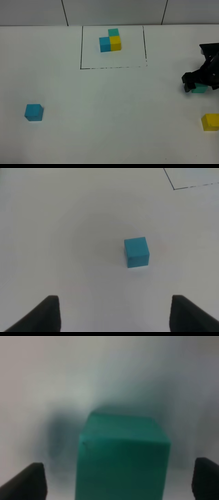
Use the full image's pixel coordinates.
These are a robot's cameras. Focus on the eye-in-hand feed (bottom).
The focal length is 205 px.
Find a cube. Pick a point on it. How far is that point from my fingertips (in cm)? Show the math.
Where the fingertips would meet: at (116, 472), depth ≈ 12.0 cm
Cube: at (123, 455), depth ≈ 10.1 cm
Forward = object depth - fingertip depth = 10.1 - 12.0 = -1.9 cm
Right of the fingertips ≈ 0.3 cm
Down from the fingertips ≈ -1.3 cm
Straight-line distance = sqrt(forward^2 + right^2 + down^2) = sqrt((-1.9)^2 + 0.3^2 + (-1.3)^2) = 2.3 cm
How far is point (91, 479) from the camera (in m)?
0.104
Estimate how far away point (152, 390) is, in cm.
12.5
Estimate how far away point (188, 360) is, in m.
0.120
